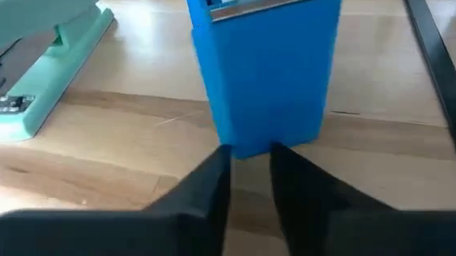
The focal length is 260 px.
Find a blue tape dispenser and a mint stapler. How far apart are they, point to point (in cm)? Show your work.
Blue tape dispenser: pixel (266, 61), depth ≈ 8.4 cm
Mint stapler: pixel (36, 53), depth ≈ 14.8 cm
Difference in the image plane ≈ 12.3 cm
Depth difference = 14.8 - 8.4 = 6.4 cm
Distance = sqrt(difference in the image plane^2 + depth difference^2) = sqrt(12.3^2 + 6.4^2) = 13.9 cm
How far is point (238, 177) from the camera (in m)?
0.111
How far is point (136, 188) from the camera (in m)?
0.115
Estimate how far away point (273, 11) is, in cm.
7.4
